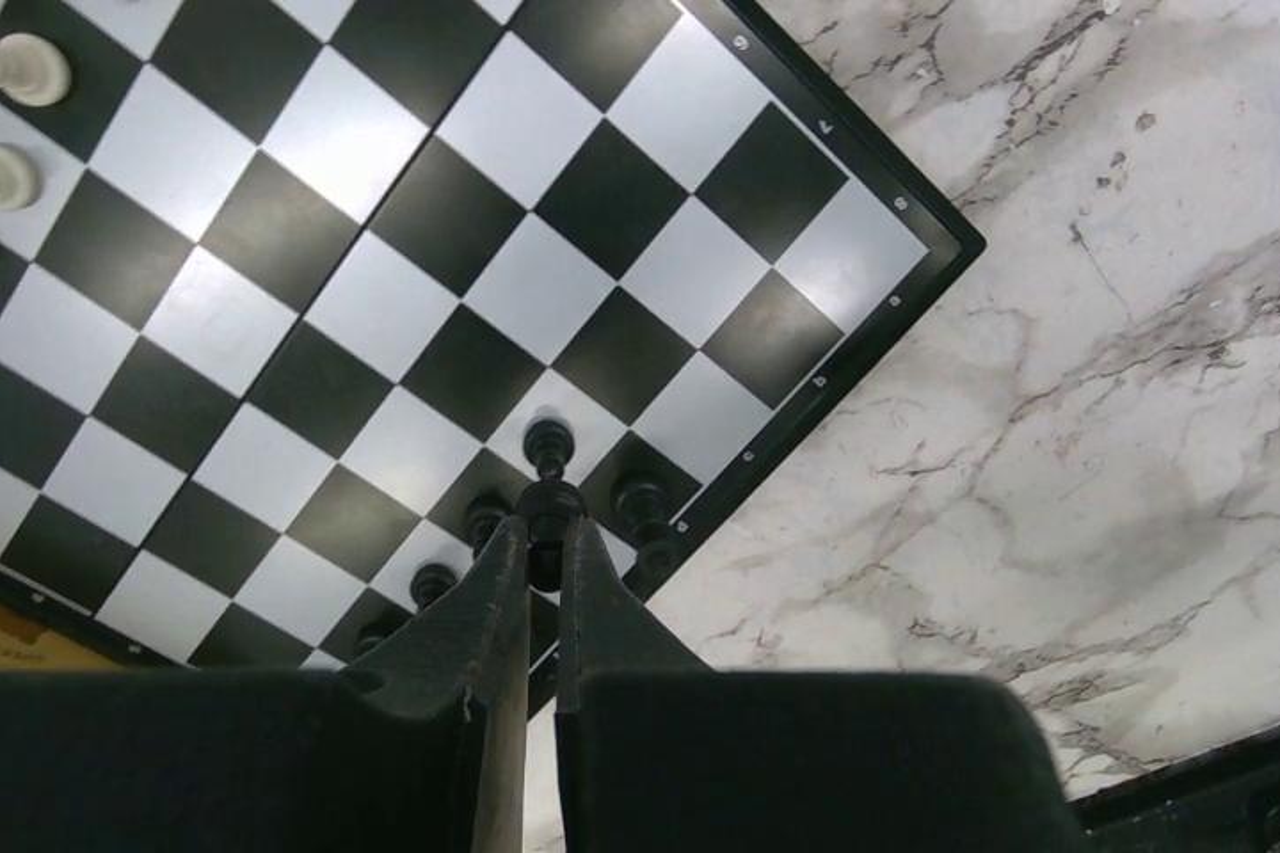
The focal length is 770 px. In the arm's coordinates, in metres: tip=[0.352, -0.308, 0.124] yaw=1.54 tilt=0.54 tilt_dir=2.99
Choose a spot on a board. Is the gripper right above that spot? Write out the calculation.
Board: at (395, 235)
Going straight down, the gripper lands at: (539, 401)
Gap right in the image: about -0.039 m
Gap up in the image: about 0.049 m
Image right, in the arm's axes = (cos(yaw), sin(yaw)) = (cos(1.54), sin(1.54)) = (0.031, 1.000)
Image up, in the arm's axes = (-sin(yaw), cos(yaw)) = (-1.000, 0.031)
Move = gap right * image right + gap up * image up = -0.039 * (0.031, 1.000) + 0.049 * (-1.000, 0.031) = (-0.050, -0.037) m
New position = tip + move = (0.352, -0.308) + (-0.050, -0.037) = (0.302, -0.345) m
Length of the move = sqrt((-0.050)^2 + (-0.037)^2) = 0.062 m
Lined up (within 0.02 m)? 0.062 >= 0.02, so no
